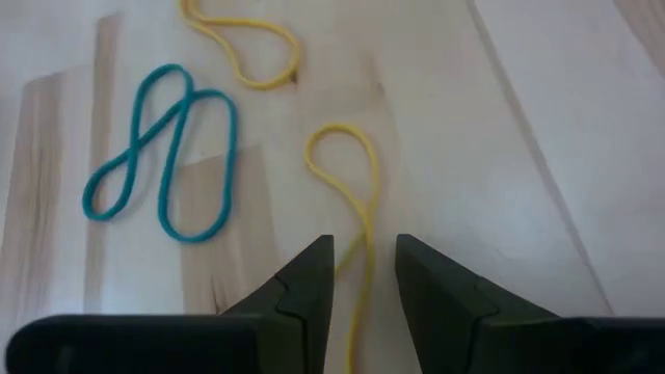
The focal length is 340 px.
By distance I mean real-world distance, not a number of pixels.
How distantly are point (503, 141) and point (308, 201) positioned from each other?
0.071 meters

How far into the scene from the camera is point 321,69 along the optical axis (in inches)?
5.46

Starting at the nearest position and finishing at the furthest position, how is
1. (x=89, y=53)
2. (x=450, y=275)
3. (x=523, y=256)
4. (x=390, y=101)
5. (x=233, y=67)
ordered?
(x=450, y=275) → (x=523, y=256) → (x=390, y=101) → (x=233, y=67) → (x=89, y=53)

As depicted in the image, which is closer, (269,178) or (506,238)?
(506,238)

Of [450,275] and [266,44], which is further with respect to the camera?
[266,44]

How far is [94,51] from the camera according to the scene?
0.564ft

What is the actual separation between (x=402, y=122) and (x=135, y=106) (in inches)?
4.70

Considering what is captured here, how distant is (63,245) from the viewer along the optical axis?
0.143 metres

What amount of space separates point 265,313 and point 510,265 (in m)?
0.080

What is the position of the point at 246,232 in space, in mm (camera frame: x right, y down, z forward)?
(-32, 16, 126)

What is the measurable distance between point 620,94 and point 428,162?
0.066m

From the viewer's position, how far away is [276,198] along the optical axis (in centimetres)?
12.7

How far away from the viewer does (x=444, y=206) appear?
0.371 ft

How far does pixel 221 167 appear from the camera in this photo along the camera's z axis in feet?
0.446

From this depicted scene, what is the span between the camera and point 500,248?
10.6 centimetres

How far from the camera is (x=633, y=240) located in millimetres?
99

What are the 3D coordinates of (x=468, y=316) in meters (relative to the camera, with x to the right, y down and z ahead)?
(0.025, 0.023, 0.061)
